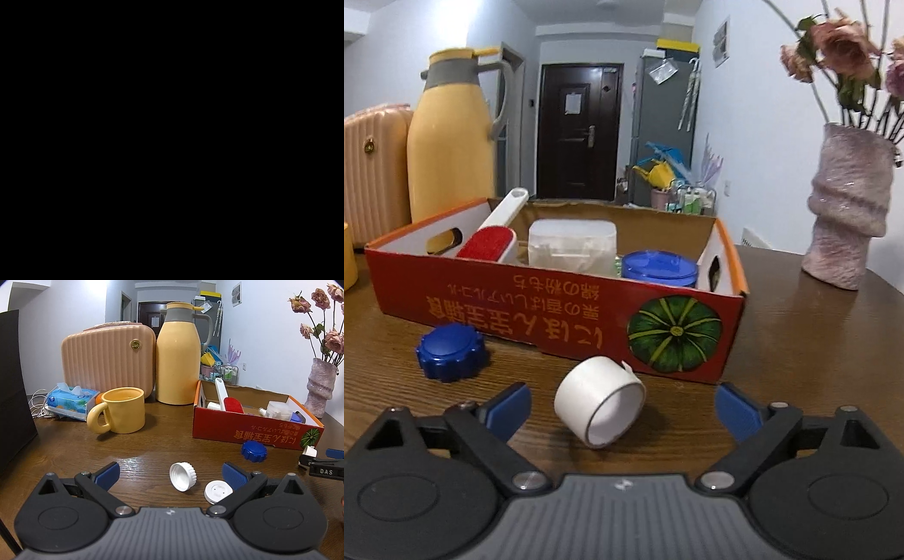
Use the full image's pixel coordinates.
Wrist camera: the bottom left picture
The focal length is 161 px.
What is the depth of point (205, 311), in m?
2.397
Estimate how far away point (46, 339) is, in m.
2.110
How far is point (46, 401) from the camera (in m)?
0.388
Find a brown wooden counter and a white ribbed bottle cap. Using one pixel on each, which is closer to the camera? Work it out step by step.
Brown wooden counter: pixel (150, 443), depth: about 32.1 cm
White ribbed bottle cap: pixel (183, 476), depth: about 21.8 cm
Depths: 21.8 < 32.1
Answer: white ribbed bottle cap
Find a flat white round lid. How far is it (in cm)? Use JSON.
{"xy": [217, 491], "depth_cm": 20.8}
